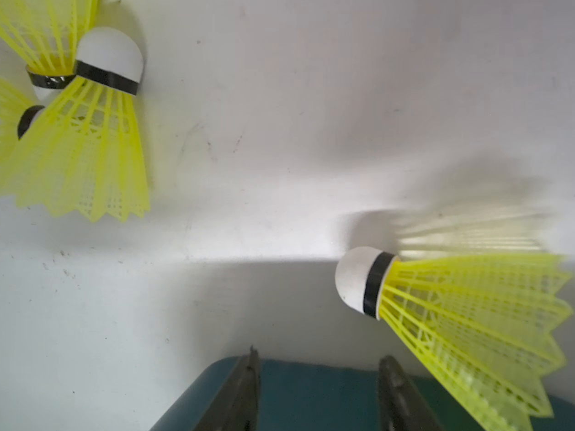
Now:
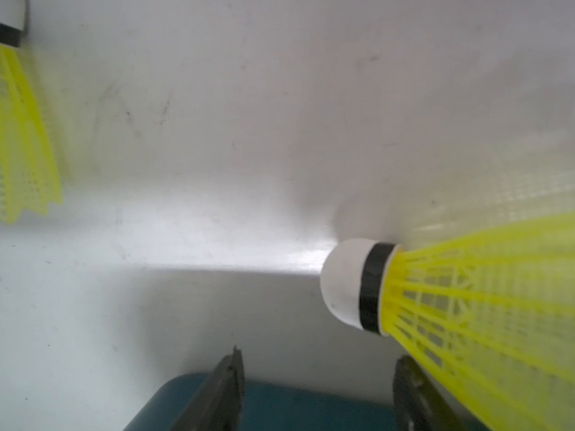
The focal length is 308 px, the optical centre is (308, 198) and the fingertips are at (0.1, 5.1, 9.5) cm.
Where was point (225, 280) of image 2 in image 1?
[268, 275]
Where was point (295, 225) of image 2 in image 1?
[328, 230]
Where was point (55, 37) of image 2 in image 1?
[160, 87]
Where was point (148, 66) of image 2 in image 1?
[229, 110]
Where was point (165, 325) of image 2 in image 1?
[214, 317]
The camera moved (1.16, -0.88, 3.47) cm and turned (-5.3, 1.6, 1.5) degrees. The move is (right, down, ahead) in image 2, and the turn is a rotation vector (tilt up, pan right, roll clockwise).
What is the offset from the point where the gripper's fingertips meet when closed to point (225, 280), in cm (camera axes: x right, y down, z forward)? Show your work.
In image 1: (268, 275)
Lens distortion: small
Corrected for the turn = (268, 275) rotated by (5.3, -1.6, -1.5) degrees = (262, 247)
Shift in x = 262 − 225 = 37 px
Pixels from centre = 262 − 308 = -46 px
Depth = (focal length × move right − pixels from centre × move ahead) / shift = (308 × 1.16 − (-46) × 3.47) / 37 = (357.28 − (-159.62)) / 37 = 516.9 / 37 = 14.0 cm
Right of the camera ≈ -3.8 cm
Down from the camera ≈ 3.5 cm
From the fingertips = (right, down, depth) − fingertips = (-3.8, 3.5, 14.0) − (0.1, 5.1, 9.5) = (-3.9, -1.6, 4.5) cm
Would closing now pinch that exact spot? no
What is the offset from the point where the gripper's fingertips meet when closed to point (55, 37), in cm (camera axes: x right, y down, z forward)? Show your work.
In image 1: (160, 87)
Lens distortion: small
Corrected for the turn = (160, 87) rotated by (5.3, -1.6, -1.5) degrees = (140, 56)
Shift in x = 140 − 55 = 85 px
Pixels from centre = 140 − 308 = -168 px
Depth = (focal length × move right − pixels from centre × move ahead) / shift = (308 × 1.16 − (-168) × 3.47) / 85 = (357.28 − (-582.96)) / 85 = 940.24 / 85 = 11.1 cm
Right of the camera ≈ -9.2 cm
Down from the camera ≈ -5.4 cm
From the fingertips = (right, down, depth) − fingertips = (-9.2, -5.4, 11.1) − (0.1, 5.1, 9.5) = (-9.3, -10.5, 1.6) cm
Would closing now pinch that exact spot? no
